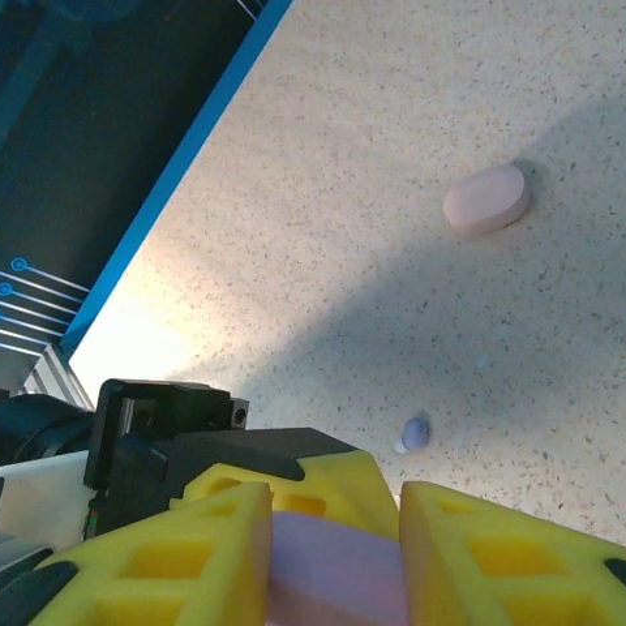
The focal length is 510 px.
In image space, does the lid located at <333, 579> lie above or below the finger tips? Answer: Below.
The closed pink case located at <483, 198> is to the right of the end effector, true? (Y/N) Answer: Y.
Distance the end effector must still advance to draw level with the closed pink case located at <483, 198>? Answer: 294 millimetres.
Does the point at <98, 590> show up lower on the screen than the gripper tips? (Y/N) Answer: Y.
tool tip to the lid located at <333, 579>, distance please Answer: 12 millimetres.
